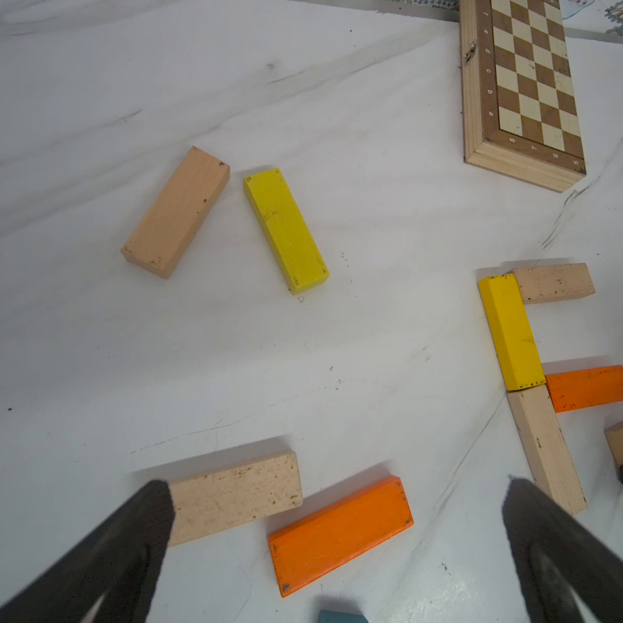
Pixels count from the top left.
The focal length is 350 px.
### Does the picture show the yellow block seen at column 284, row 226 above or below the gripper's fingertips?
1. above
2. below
1

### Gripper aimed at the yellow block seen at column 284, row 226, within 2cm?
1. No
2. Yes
1

